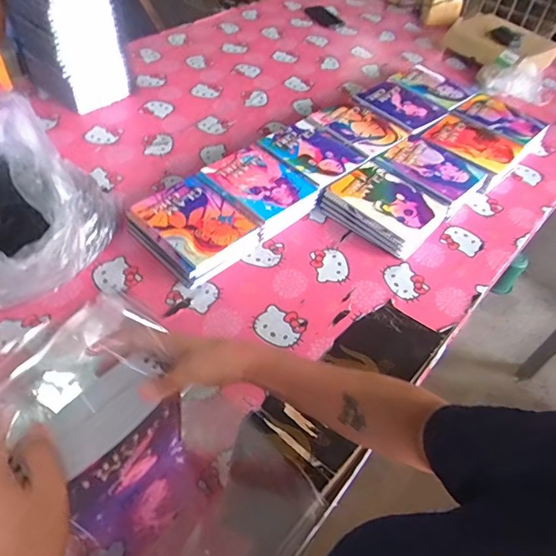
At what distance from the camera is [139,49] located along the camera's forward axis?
1.361 meters

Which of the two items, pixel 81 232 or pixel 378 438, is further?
pixel 81 232

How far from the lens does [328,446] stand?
2.081 ft

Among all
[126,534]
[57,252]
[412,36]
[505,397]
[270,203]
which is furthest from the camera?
[505,397]

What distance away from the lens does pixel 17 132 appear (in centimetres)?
67.0

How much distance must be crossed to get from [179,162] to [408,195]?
0.511 m

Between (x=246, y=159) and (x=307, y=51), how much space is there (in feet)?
2.286

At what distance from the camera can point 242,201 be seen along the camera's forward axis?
882 mm

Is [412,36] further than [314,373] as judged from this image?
Yes

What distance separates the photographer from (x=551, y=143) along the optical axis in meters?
1.276

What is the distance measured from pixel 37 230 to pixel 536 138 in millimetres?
1256

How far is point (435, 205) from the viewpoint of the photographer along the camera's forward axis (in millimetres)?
944

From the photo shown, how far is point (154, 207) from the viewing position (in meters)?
0.857

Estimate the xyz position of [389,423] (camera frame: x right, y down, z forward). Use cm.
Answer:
(11.7, 15.2, 47.4)

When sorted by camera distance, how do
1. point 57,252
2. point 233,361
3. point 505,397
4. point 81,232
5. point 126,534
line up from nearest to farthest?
point 233,361 < point 126,534 < point 57,252 < point 81,232 < point 505,397

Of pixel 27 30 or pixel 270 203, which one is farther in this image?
pixel 27 30

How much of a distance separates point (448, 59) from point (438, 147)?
2.416 feet

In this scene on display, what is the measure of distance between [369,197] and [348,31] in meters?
0.992

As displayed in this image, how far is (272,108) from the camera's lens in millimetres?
1226

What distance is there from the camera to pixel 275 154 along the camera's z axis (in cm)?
100.1

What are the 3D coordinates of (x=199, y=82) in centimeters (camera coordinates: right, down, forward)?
(-22.0, -54.8, 127.4)

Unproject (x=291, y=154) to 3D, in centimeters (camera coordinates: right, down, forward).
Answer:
(3.0, -27.4, 100.9)

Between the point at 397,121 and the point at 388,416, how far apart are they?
2.892 feet
